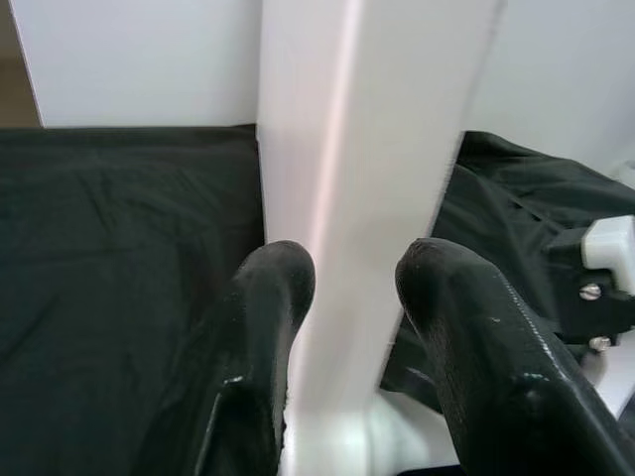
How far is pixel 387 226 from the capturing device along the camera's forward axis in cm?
13.0

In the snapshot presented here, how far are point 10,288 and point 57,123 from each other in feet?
1.08

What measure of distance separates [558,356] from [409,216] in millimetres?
76

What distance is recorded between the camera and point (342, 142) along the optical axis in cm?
11.3

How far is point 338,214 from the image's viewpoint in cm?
12.3

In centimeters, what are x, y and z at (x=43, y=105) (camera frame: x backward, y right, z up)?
(-49.1, -34.4, 16.1)

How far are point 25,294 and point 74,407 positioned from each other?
0.10 meters

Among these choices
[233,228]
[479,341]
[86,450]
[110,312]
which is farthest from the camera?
[233,228]

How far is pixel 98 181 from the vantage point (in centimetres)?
37.3

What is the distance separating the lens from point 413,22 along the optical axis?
10.5cm

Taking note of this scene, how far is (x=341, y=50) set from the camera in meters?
0.11

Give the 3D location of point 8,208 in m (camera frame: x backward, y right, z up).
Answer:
(-0.318, -0.251, 0.022)

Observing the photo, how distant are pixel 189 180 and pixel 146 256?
121mm

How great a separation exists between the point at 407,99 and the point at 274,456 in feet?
0.31

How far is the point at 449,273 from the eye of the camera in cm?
7.8

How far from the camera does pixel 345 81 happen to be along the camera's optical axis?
0.349 feet

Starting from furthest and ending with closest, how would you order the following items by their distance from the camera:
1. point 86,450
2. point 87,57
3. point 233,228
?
point 87,57, point 233,228, point 86,450

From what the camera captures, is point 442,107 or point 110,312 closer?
point 442,107

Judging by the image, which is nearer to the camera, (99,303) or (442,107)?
(442,107)

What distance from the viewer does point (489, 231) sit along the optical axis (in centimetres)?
43.2

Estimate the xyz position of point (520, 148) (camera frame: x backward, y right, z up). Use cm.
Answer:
(-63.7, 31.5, 14.1)

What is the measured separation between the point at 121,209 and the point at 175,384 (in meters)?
0.33

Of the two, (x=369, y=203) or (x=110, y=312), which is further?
(x=110, y=312)
